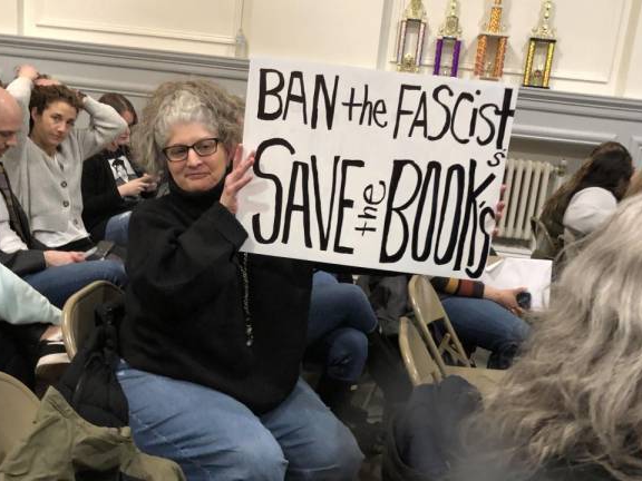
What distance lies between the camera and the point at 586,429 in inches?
28.7

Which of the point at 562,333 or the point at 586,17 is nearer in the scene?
the point at 562,333

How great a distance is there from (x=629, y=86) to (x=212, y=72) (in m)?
3.12

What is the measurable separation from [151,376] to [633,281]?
113 centimetres

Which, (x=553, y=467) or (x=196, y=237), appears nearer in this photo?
(x=553, y=467)

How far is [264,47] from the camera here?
181 inches

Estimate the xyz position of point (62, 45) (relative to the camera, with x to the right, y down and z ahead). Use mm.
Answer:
(-1918, -1454, 4547)

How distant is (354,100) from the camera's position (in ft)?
4.46

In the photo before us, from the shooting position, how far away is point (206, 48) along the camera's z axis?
4656mm

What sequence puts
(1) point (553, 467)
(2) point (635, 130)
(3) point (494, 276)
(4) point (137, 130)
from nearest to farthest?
(1) point (553, 467), (4) point (137, 130), (3) point (494, 276), (2) point (635, 130)

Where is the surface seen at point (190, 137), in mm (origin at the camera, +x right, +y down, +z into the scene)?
(-312, -245, 1456)

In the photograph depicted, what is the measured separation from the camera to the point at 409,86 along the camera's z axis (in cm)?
136

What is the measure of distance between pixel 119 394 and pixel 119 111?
2.74m

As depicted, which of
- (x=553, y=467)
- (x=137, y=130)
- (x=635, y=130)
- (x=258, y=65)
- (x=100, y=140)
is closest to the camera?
(x=553, y=467)

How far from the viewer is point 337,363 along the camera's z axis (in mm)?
2113

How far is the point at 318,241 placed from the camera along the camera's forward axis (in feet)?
4.65

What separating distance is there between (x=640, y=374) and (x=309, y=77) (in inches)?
36.0

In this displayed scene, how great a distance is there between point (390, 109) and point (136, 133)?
0.67m

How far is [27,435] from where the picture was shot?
42.4 inches

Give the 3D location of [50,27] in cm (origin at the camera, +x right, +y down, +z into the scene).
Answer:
(-205, -162, 464)

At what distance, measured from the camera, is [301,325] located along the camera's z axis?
1.61m

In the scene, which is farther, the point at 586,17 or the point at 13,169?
the point at 586,17

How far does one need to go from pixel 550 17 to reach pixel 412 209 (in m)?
3.83
